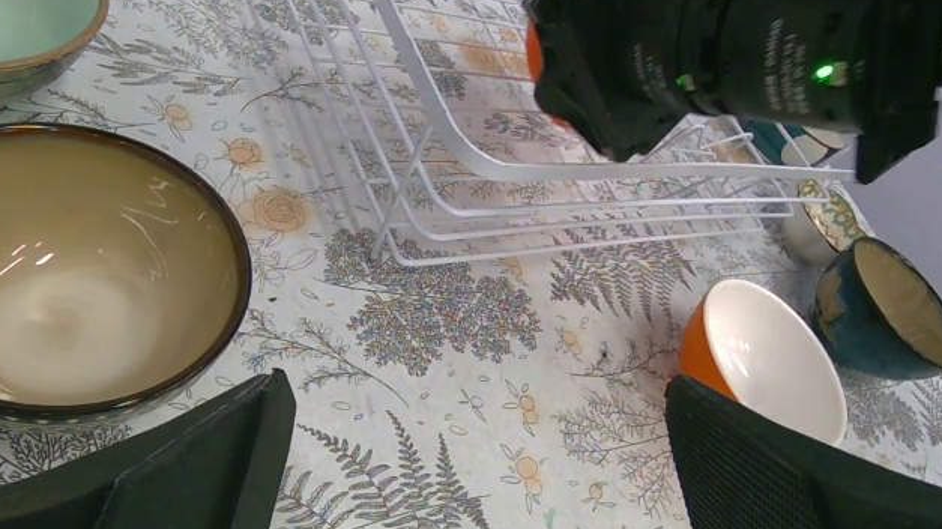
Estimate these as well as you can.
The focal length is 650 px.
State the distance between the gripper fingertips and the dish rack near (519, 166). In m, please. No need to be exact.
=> 0.13 metres.
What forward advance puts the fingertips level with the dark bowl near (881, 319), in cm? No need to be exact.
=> 21 centimetres.
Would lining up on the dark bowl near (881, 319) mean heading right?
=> Yes.
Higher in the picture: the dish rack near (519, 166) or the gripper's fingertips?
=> The dish rack near (519, 166).
